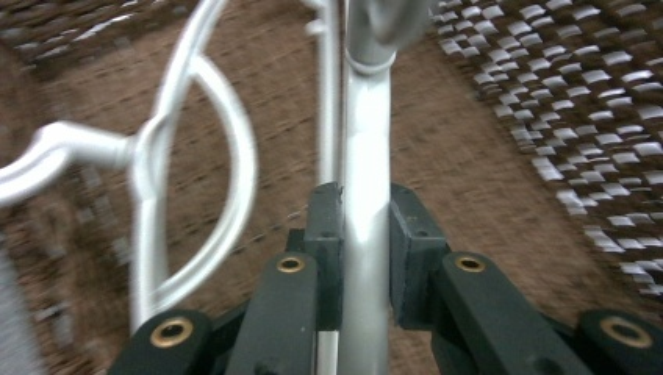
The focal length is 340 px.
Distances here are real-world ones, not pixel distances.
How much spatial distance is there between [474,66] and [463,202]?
89 mm

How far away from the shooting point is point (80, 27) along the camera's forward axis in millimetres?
222

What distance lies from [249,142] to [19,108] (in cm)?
12.5

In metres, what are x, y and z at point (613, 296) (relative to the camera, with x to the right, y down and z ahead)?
(0.159, 0.061, 0.189)

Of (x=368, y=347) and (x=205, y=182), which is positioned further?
(x=205, y=182)

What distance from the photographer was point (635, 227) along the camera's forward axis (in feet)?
0.567

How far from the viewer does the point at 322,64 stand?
23.2cm

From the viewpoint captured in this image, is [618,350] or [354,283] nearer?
[618,350]

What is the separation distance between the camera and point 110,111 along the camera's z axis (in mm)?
218

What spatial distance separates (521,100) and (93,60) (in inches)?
11.01

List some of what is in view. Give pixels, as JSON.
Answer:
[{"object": "hanger bar", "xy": [365, 157]}]

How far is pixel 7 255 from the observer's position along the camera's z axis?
5.29 inches

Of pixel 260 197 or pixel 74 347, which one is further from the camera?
pixel 260 197

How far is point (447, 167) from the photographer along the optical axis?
0.212m

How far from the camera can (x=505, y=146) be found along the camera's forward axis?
0.218 m

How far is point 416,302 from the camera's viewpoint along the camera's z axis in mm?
79

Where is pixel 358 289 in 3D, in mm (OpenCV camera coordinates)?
(7, 27, 88)

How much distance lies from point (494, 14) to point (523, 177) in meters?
0.097
